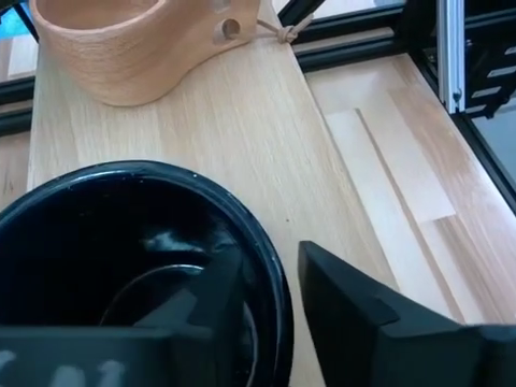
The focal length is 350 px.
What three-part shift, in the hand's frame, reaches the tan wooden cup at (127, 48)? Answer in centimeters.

7.3 left, 6.7 up, 11.7 forward

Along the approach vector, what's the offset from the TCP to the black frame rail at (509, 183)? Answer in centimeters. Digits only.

23.2

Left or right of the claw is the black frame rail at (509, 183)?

right

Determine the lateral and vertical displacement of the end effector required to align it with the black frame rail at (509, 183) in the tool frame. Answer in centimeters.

26.0 right, 4.9 down

